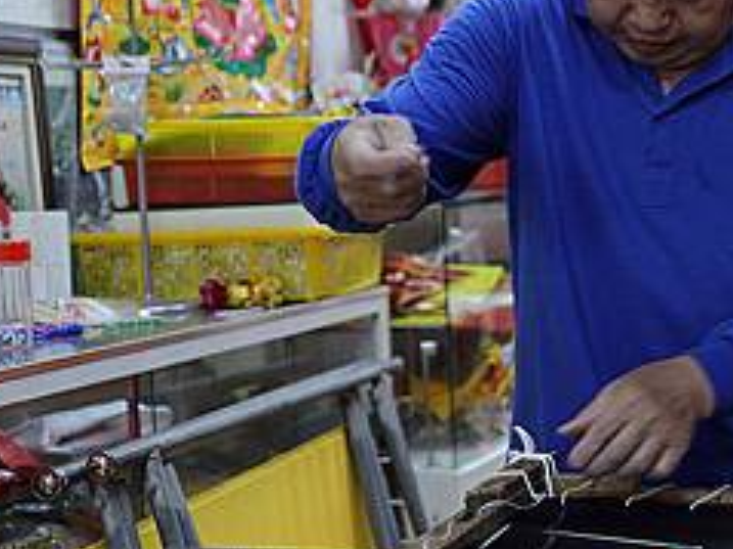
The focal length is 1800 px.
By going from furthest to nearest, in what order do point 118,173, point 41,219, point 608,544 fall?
1. point 118,173
2. point 41,219
3. point 608,544

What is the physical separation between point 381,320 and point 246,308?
1.30ft

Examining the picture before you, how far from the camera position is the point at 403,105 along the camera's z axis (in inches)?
78.2

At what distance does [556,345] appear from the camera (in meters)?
2.02

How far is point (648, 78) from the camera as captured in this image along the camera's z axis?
1932 millimetres

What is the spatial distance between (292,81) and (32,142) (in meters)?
1.30

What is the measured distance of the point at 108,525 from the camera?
2424mm

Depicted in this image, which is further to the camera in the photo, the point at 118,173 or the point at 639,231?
the point at 118,173

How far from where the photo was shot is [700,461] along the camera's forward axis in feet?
6.69

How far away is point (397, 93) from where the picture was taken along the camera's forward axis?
2.02 m

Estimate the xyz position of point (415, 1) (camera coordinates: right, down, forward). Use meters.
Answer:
(0.13, -0.72, 4.78)

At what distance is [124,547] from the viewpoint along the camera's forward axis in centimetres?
243

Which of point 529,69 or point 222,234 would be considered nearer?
point 529,69

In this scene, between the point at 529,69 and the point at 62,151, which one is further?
the point at 62,151

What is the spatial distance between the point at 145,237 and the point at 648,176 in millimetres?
1485

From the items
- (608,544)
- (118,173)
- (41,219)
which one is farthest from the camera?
(118,173)

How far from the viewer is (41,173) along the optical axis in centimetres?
319

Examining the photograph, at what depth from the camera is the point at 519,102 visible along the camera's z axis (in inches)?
78.5

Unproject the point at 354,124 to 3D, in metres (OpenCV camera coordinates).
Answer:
(-0.01, -0.15, 1.83)

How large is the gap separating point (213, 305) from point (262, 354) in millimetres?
155

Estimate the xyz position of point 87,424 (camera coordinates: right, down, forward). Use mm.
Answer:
(-414, 225, 2767)

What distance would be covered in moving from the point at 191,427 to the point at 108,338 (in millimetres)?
269
